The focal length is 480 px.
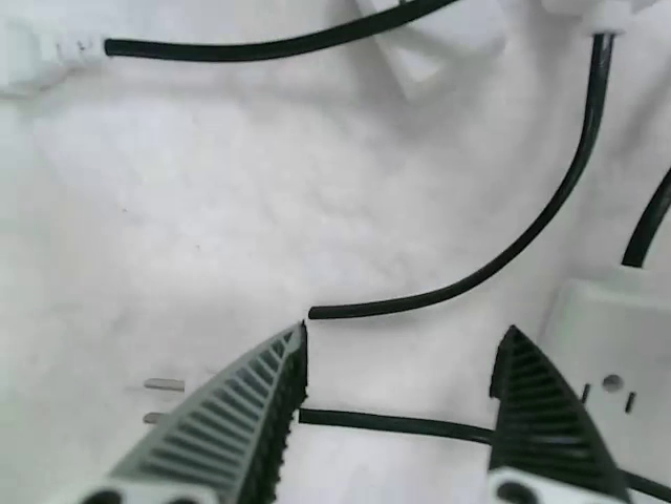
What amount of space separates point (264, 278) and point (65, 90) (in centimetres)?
7.8

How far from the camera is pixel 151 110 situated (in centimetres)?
13.5

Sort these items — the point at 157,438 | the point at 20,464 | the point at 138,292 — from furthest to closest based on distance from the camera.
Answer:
1. the point at 20,464
2. the point at 138,292
3. the point at 157,438

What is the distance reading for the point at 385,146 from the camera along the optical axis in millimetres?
133

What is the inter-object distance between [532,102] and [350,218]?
0.058 meters

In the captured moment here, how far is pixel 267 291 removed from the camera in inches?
5.78

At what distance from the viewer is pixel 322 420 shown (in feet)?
0.505

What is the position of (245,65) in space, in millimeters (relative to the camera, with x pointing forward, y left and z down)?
(130, 21, -49)

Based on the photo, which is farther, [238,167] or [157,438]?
[238,167]

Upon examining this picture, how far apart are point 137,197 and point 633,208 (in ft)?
0.464

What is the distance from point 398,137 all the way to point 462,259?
40 millimetres

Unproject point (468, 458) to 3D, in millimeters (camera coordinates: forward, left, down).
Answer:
(155, -46, 68)

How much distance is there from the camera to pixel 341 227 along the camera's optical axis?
0.141 m

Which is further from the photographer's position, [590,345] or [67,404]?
[67,404]

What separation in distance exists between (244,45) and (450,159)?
0.210 ft

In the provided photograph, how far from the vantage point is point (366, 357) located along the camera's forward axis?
0.149 metres

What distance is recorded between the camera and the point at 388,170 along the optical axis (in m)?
0.135

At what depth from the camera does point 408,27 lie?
124mm

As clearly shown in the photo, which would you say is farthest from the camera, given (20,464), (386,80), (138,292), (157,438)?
(20,464)

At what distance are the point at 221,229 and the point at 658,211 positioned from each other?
0.124m

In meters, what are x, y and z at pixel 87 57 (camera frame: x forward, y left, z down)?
(0.134, 0.066, -0.053)

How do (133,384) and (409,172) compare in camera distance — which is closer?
(409,172)

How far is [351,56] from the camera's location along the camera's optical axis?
5.07 inches
